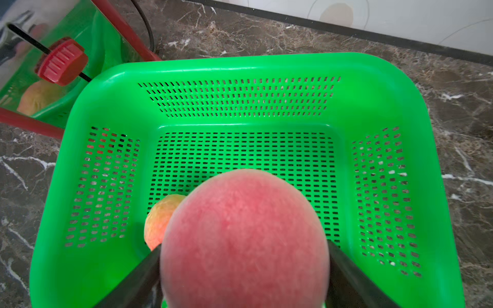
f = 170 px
What is the distance that the fingertips are from the basket seen at 324,120?
Answer: roughly 21.9 centimetres
